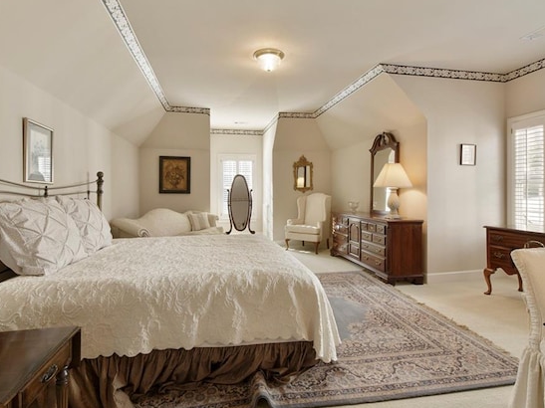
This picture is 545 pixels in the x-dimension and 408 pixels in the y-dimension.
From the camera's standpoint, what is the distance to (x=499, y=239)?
11.4 ft

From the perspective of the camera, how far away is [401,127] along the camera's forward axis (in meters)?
4.48

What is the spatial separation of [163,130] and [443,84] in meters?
4.31

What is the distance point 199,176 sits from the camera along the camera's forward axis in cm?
571

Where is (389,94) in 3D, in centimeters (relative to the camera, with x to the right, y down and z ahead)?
(149, -141, 400)

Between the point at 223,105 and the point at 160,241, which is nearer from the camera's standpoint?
the point at 160,241

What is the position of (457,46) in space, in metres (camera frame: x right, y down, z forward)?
(1.93, -1.65, 3.28)

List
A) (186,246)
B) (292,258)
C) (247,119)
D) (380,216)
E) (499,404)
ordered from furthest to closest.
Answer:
(247,119) > (380,216) > (186,246) > (292,258) > (499,404)

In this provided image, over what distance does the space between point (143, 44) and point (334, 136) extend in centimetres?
405

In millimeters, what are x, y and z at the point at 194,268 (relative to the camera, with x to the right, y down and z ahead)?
(-501, 412, 1979)

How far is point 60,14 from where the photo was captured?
201cm

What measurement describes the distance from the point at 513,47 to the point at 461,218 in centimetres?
202

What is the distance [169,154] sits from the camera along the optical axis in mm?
5612

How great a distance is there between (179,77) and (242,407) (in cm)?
367

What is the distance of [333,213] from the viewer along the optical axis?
239 inches

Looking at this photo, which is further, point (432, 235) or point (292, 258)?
point (432, 235)

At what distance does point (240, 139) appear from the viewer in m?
7.59

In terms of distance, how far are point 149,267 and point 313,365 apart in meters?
1.23

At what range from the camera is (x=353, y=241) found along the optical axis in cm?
496

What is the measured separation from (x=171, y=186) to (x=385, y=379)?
4633mm

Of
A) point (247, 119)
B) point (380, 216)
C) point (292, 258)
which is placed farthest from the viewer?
point (247, 119)

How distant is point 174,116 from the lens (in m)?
5.29

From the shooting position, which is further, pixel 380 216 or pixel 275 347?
pixel 380 216
